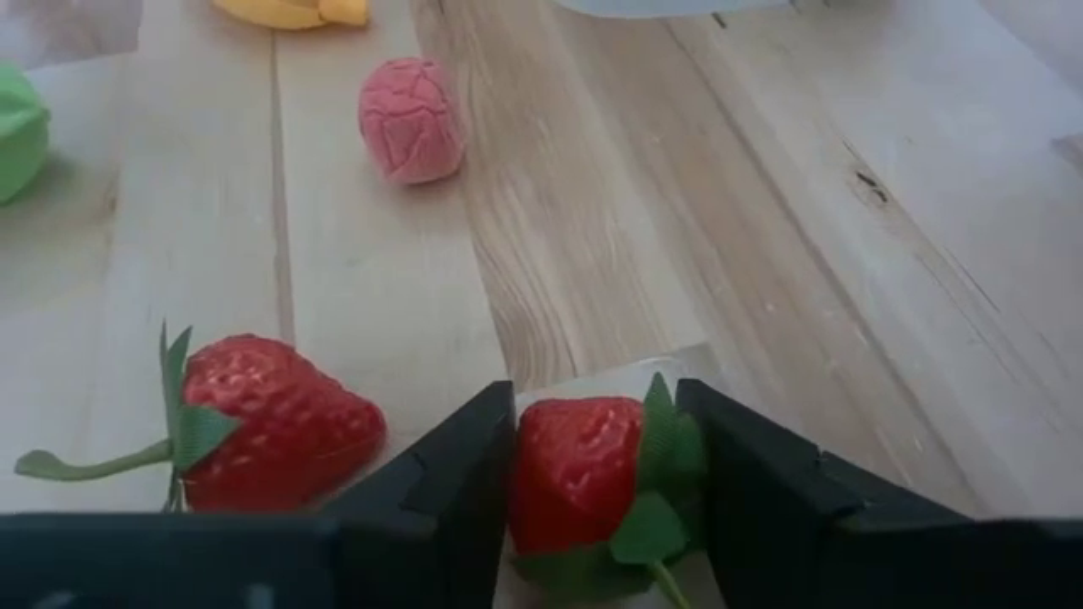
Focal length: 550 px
depth to the green stem at pixel column 664, row 577	9.1 centimetres
the red strawberry at pixel column 572, row 479 span across	2.0 centimetres
3D distance between the red strawberry at pixel column 572, row 479 and the small strawberry at pixel column 611, row 457	0.7 centimetres
viewer distance to the red strawberry at pixel column 572, row 479	8.4 centimetres
